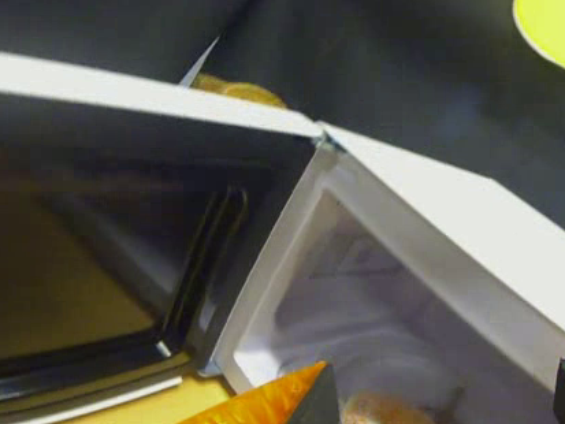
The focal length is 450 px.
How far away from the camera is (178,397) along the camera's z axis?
0.995 feet

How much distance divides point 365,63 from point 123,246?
0.58 m

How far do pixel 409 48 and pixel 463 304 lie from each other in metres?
0.57

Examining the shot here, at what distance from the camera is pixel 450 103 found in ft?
1.87

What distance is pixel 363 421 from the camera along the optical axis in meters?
0.25

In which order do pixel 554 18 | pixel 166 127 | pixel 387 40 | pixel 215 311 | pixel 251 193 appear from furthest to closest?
pixel 387 40 > pixel 554 18 > pixel 215 311 > pixel 251 193 > pixel 166 127

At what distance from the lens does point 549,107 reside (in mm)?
470

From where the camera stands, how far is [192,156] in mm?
185

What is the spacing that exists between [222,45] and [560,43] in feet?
2.00

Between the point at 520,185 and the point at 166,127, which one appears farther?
the point at 520,185

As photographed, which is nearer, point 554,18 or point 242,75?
point 554,18

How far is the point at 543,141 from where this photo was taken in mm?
476

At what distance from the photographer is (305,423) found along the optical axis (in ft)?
0.39

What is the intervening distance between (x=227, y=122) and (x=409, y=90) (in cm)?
51.1

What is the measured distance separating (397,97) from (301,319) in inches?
17.51

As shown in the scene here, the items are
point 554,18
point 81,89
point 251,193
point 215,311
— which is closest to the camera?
point 81,89

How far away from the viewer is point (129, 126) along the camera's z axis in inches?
5.98

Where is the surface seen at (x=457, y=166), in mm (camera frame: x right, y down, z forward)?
(240, -72, 564)

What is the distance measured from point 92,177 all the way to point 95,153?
0.01 metres

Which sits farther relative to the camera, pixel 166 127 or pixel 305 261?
pixel 305 261

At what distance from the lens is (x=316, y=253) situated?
294 millimetres

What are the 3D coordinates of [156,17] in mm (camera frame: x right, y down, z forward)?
(-308, -450, 840)

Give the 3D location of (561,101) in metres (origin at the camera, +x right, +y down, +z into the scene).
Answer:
(0.349, -0.164, 0.458)
